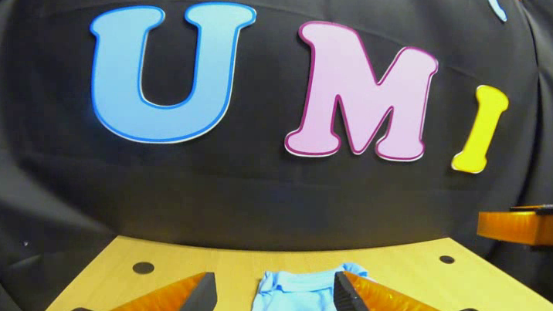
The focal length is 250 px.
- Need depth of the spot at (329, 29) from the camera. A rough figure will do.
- about 429 millimeters
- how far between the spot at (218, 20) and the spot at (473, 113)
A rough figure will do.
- about 676 millimeters
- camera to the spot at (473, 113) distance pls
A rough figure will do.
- about 513 millimeters
